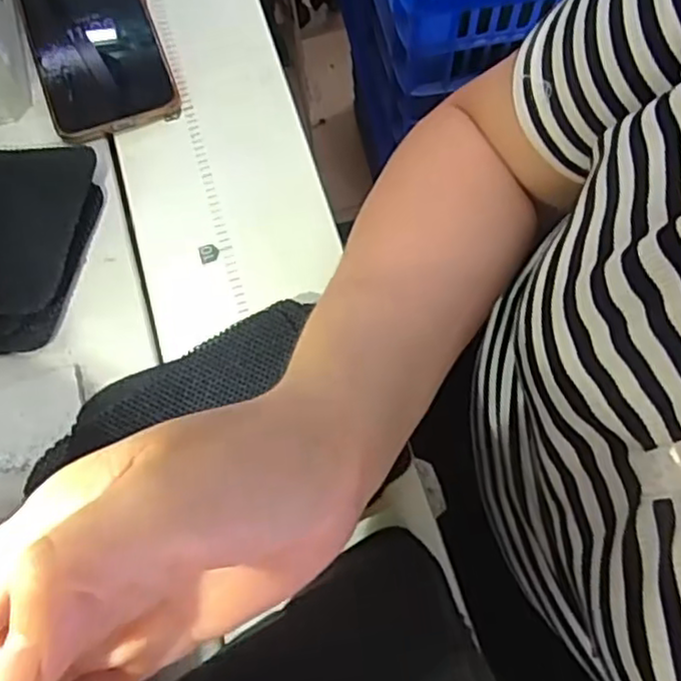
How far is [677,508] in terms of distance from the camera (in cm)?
22.3

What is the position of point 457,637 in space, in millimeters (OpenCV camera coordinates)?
(50, 122, 315)

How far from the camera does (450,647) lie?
0.311 meters

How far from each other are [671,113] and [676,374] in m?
0.083

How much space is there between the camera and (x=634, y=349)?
0.226m

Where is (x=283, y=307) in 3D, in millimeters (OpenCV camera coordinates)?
(-29, -20, 364)

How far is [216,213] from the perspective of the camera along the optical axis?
1.335 ft

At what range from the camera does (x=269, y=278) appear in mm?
400

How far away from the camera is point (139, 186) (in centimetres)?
41.2

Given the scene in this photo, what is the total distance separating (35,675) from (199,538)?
4.1 centimetres

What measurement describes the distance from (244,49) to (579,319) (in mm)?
306

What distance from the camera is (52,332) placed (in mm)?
381

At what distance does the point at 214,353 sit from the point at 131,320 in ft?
0.227

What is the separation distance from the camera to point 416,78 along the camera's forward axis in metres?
0.611

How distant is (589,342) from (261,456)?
0.398ft

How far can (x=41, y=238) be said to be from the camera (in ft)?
1.221

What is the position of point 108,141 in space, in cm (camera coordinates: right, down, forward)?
(-14.0, -12.3, 41.3)
